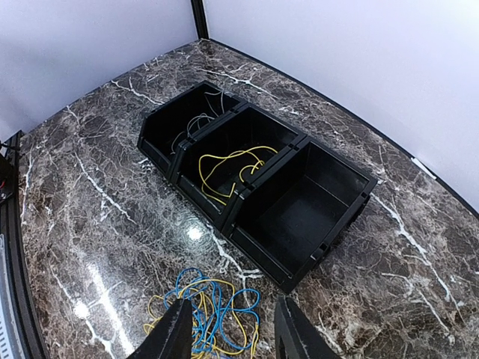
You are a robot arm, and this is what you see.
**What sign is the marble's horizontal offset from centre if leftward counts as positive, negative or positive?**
positive

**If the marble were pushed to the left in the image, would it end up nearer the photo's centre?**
no

